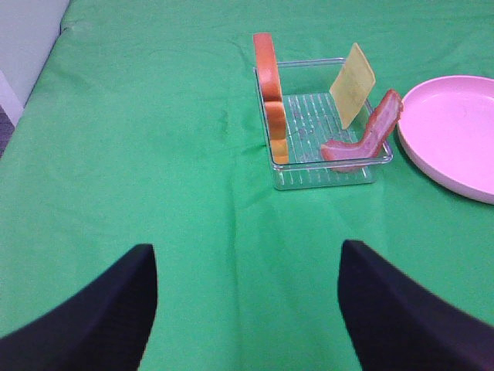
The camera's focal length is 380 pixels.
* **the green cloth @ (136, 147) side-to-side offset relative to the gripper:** 13.6 centimeters to the left
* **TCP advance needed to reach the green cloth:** 37.1 centimeters
